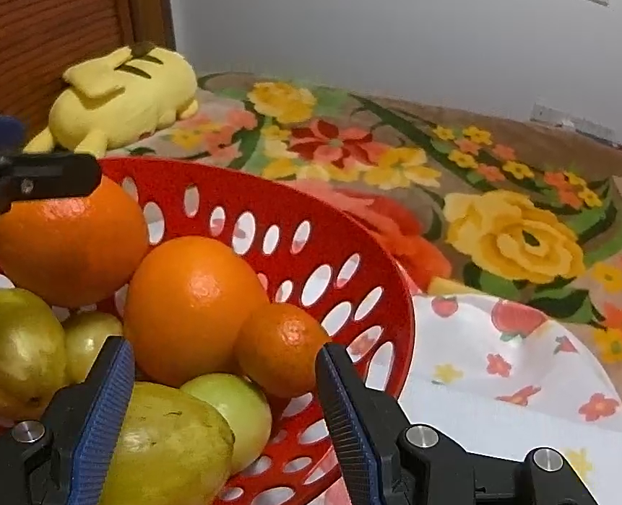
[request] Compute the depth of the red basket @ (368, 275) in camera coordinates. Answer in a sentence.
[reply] The depth is 8.4 inches.
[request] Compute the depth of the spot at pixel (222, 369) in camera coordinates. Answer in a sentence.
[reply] The depth is 8.4 inches.
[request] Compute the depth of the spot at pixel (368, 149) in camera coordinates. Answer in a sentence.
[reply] The depth is 40.9 inches.
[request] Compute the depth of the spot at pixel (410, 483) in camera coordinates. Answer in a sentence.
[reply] The depth is 2.9 inches.
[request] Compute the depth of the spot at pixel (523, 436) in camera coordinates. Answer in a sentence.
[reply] The depth is 9.3 inches.
